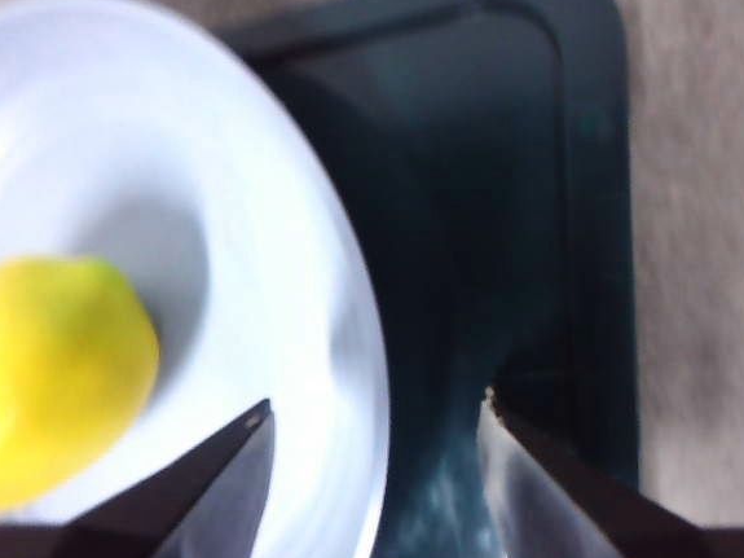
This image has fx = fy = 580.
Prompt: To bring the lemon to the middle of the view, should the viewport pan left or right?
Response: left

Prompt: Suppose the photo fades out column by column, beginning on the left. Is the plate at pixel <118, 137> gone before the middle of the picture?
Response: yes

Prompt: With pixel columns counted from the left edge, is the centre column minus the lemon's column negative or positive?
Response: positive

